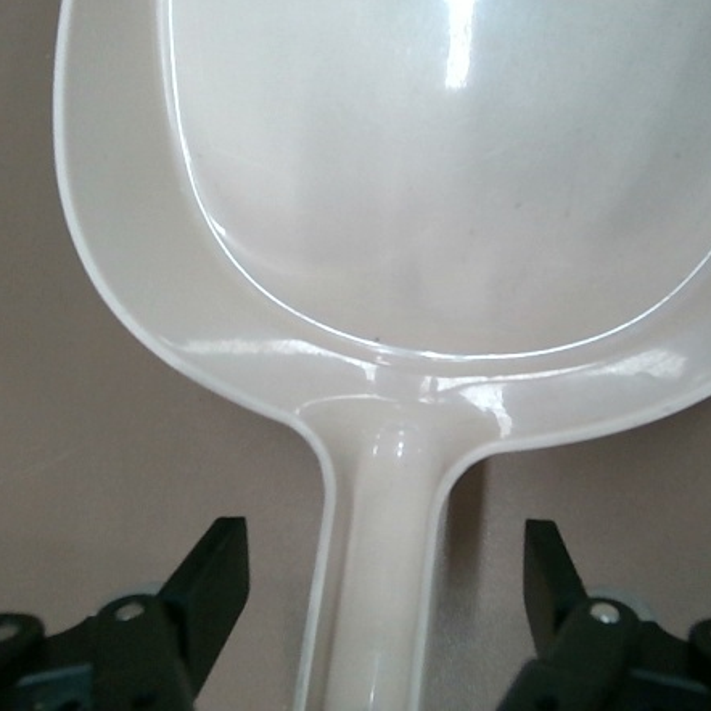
Could you estimate how far the rigid beige plastic dustpan near (447, 203) is from the fingertips of the gripper? Reply in plain English.
Distance from the fingertips to the rigid beige plastic dustpan near (447, 203): 0.115 m.
